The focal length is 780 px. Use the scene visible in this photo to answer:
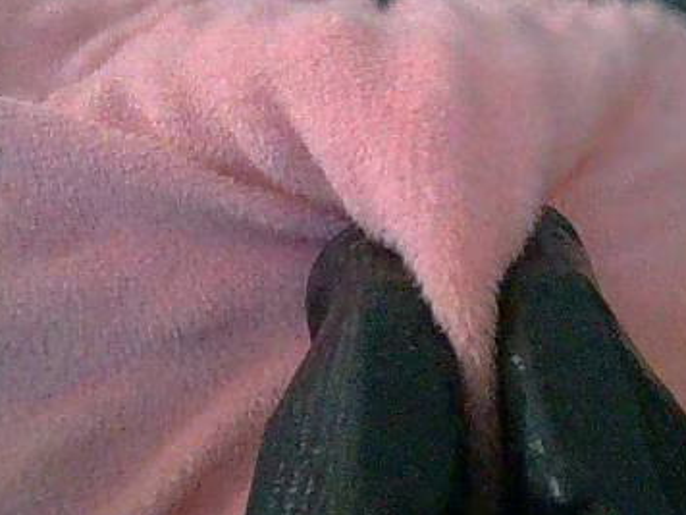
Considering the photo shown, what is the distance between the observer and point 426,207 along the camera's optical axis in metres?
0.074

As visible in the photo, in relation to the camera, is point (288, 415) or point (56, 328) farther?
point (56, 328)

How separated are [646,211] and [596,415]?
0.070 m

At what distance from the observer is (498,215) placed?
3.02 inches

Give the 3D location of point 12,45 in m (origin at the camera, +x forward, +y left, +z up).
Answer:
(0.140, 0.059, 0.038)

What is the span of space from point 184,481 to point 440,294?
38 millimetres

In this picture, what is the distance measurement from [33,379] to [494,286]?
55 mm

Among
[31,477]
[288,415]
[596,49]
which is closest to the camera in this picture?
[288,415]

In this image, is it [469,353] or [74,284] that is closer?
[469,353]

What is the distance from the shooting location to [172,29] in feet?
0.425

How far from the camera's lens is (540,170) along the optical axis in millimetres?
92

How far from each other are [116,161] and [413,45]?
41 millimetres

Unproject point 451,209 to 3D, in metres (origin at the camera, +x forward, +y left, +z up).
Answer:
(0.074, -0.010, 0.005)

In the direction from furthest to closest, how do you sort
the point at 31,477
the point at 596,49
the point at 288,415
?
the point at 596,49, the point at 31,477, the point at 288,415

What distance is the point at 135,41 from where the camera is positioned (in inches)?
5.19

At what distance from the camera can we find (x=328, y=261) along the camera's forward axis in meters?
0.085

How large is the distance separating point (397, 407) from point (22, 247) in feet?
0.194

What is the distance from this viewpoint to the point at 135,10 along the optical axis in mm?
154

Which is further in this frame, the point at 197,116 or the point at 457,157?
the point at 197,116

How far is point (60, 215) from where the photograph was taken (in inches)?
3.96

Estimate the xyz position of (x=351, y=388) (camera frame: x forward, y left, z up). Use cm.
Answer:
(6.3, -0.1, -1.0)

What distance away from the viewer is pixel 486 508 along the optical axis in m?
0.068
